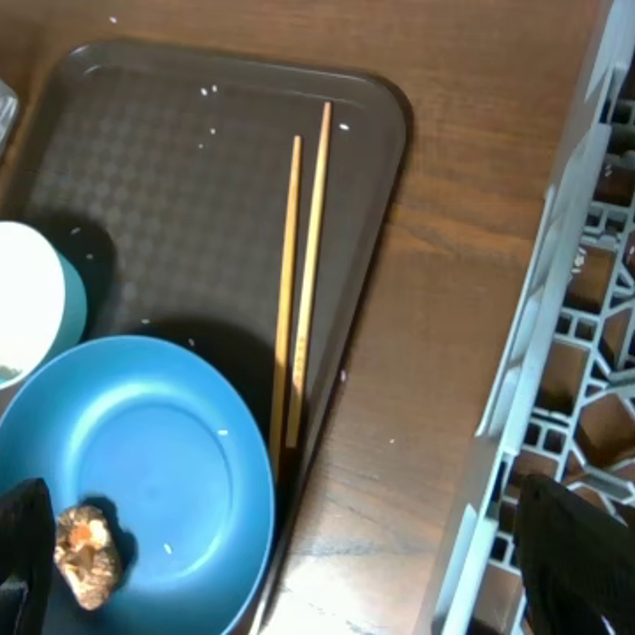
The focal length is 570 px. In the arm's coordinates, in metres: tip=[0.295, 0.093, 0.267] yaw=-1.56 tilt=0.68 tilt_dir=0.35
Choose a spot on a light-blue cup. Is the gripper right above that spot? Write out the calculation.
Light-blue cup: at (2, 261)
Where the gripper would land: (404, 459)
Error right in the image ≈ -0.294 m
Error up in the image ≈ 0.139 m
Image right, in the arm's axes = (cos(yaw), sin(yaw)) = (cos(-1.56), sin(-1.56)) = (0.011, -1.000)
Image up, in the arm's axes = (-sin(yaw), cos(yaw)) = (1.000, 0.011)
Move = error right × image right + error up × image up = -0.294 × (0.011, -1.000) + 0.139 × (1.000, 0.011) = (0.136, 0.296) m
New position = tip + move = (0.295, 0.093) + (0.136, 0.296) = (0.431, 0.389) m
Distance to move = √(0.136² + 0.296²) = 0.326 m
Lined up (within 0.02 m)? 0.326 ≥ 0.02, so no
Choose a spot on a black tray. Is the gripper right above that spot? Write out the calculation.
Black tray: at (156, 166)
Where the gripper would land: (404, 459)
Error right in the image ≈ -0.179 m
Error up in the image ≈ 0.212 m
Image right, in the arm's axes = (cos(yaw), sin(yaw)) = (cos(-1.56), sin(-1.56)) = (0.011, -1.000)
Image up, in the arm's axes = (-sin(yaw), cos(yaw)) = (1.000, 0.011)
Move = error right × image right + error up × image up = -0.179 × (0.011, -1.000) + 0.212 × (1.000, 0.011) = (0.210, 0.181) m
New position = tip + move = (0.295, 0.093) + (0.210, 0.181) = (0.505, 0.274) m
Distance to move = √(0.210² + 0.181²) = 0.277 m
Lined up (within 0.02 m)? 0.277 ≥ 0.02, so no
